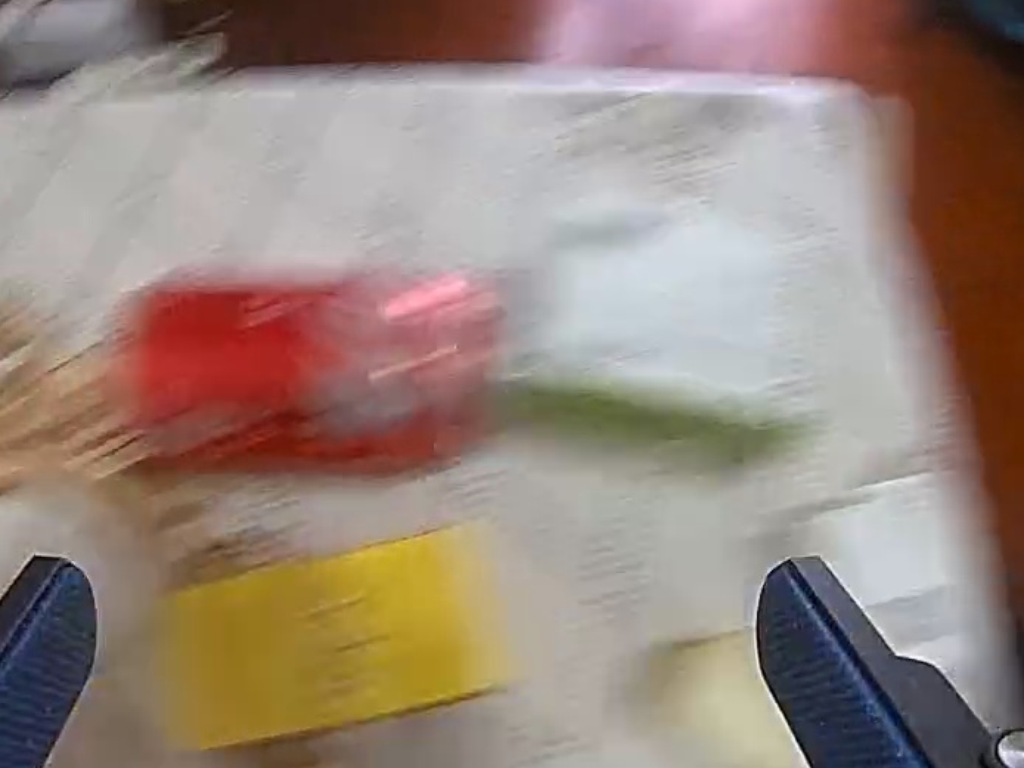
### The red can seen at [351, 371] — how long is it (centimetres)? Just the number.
11.2

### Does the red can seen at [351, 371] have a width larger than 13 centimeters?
No.

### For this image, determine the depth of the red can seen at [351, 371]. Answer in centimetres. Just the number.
26.2

